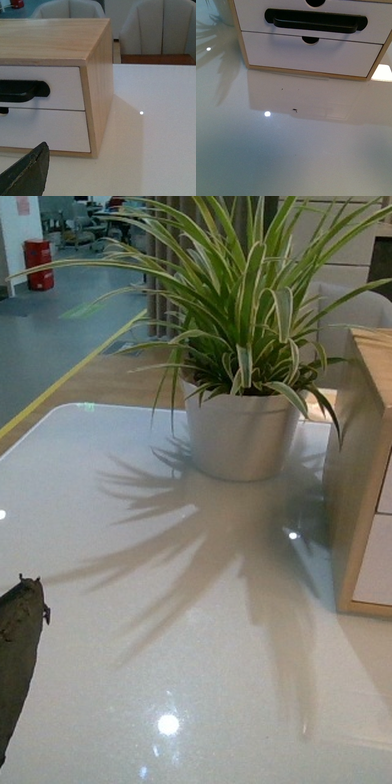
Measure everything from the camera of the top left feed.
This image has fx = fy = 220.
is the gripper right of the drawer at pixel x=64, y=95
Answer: yes
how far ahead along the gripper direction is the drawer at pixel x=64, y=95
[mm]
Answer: ~239 millimetres
